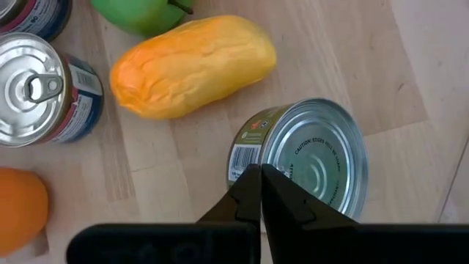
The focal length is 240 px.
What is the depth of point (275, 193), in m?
0.076
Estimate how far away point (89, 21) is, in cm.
21.7
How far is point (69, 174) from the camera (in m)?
0.213
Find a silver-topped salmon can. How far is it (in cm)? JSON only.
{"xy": [302, 136], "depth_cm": 12.2}
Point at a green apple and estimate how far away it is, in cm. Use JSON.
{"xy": [145, 17], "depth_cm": 15.4}
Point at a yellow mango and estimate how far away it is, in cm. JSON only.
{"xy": [187, 67], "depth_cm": 14.6}
